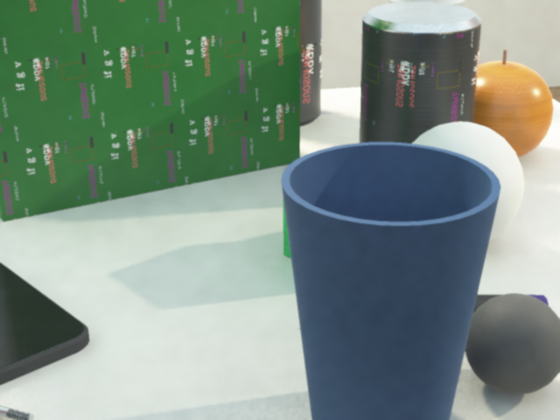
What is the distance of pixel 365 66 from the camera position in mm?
588

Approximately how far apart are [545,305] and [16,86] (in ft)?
1.060

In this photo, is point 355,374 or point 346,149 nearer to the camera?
point 355,374

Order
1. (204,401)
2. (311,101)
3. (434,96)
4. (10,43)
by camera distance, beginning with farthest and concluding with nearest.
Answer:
(311,101)
(434,96)
(10,43)
(204,401)

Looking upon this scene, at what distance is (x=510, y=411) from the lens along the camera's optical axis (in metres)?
0.390

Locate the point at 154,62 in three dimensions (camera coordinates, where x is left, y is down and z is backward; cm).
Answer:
(7.7, -9.1, -57.4)

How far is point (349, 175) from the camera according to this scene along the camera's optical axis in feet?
1.233

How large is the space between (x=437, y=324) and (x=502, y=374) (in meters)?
0.069

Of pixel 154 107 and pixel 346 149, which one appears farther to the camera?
pixel 154 107

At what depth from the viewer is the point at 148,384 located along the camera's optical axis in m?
0.410

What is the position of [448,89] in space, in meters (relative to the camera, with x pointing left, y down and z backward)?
(-0.103, -0.074, -0.569)

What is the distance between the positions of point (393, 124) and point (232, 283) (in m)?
0.160

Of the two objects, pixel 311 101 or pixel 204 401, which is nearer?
pixel 204 401

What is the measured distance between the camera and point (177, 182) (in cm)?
61.2

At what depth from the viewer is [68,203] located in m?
0.582

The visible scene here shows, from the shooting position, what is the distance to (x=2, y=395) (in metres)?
0.404

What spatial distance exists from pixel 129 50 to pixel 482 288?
252 mm

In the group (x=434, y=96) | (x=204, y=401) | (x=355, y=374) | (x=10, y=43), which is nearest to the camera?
(x=355, y=374)

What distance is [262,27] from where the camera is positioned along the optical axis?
600mm

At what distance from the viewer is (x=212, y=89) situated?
60.0cm

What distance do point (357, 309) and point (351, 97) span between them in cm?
48.4

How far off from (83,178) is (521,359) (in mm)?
310

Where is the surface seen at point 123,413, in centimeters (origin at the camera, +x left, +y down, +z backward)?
(6.6, 8.5, -39.1)
